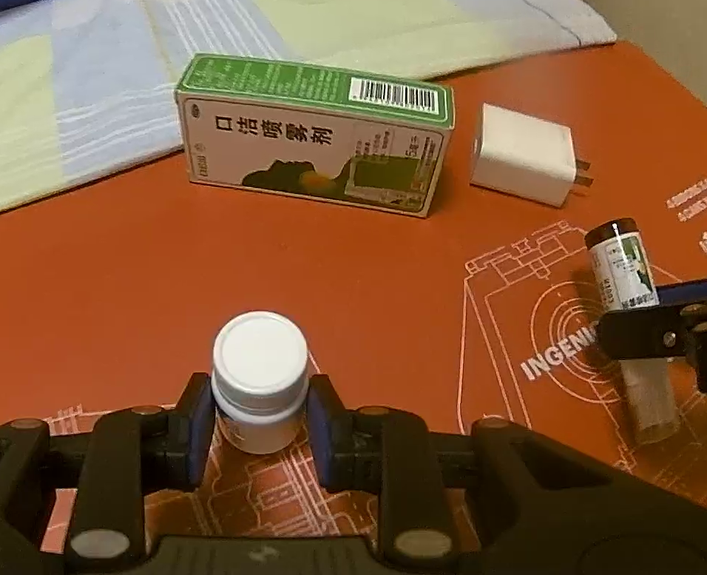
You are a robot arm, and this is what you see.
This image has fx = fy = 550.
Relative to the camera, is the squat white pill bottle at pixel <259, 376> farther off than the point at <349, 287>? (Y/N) N
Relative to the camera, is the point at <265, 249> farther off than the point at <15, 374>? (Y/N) Y
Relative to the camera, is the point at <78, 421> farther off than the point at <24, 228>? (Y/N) N
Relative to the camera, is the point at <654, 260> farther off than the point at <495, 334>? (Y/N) Y
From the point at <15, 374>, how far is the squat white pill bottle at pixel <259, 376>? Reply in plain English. The Euclidean distance from the point at <15, 374> to the squat white pill bottle at pixel <259, 376> measures 0.12 meters.
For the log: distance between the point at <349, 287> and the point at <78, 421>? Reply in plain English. The direct distance between the point at <349, 287> and the point at <78, 421> works out to 0.12 meters.
